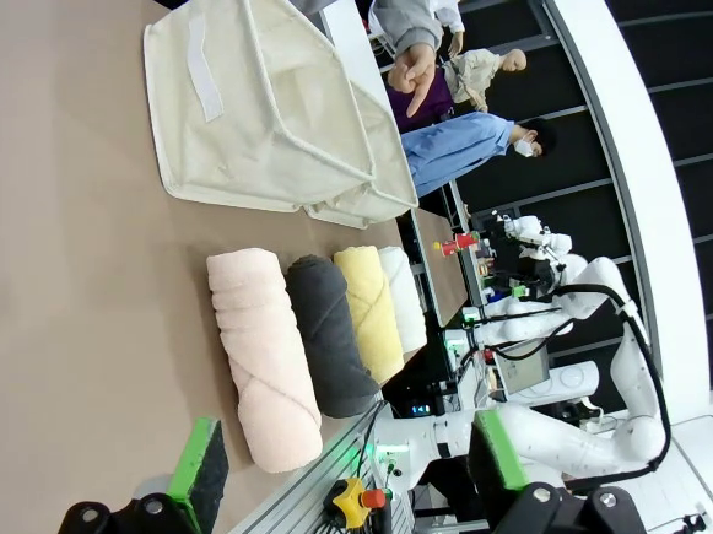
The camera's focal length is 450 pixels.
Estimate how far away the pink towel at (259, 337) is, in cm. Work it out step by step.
Real span ~ 21.1 cm
Edges: (238, 251), (292, 468)
Span in pixels = sqrt((292 - 238)**2 + (468 - 251)**2) = 224 px
Distance from the camera = focal length * real span / span in pixels = 450 * 21.1 / 224 = 42.4 cm
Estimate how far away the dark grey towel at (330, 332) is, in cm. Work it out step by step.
Real span ~ 20.6 cm
Edges: (308, 255), (353, 413)
Span in pixels = sqrt((353 - 308)**2 + (413 - 255)**2) = 164 px
Distance from the camera = focal length * real span / span in pixels = 450 * 20.6 / 164 = 56.5 cm
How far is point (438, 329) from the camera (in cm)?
200.2
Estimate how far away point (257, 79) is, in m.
0.350
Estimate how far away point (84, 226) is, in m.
0.304
